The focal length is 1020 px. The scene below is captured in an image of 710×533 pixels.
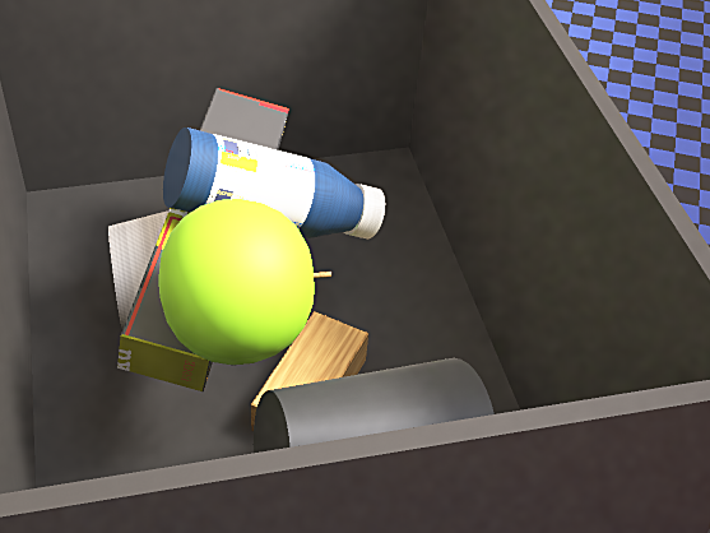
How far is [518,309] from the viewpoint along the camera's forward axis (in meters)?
0.595

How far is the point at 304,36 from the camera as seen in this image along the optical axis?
2.227ft

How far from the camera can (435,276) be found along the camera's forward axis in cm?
68.5

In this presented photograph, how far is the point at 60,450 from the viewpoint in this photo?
1.880 feet

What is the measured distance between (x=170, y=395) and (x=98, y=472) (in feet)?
0.210

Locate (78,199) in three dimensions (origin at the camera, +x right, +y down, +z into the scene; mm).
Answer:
(-196, -48, 714)

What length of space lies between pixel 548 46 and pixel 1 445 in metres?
0.323

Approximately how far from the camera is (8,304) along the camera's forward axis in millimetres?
543

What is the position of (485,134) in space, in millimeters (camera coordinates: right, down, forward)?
(77, -78, 611)

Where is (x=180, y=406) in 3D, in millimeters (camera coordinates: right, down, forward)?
(-103, 83, 599)

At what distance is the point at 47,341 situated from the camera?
0.626m

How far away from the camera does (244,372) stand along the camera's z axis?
61.9 cm

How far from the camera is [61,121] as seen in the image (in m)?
0.680

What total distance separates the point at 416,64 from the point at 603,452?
413mm

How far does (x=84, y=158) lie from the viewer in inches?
27.86
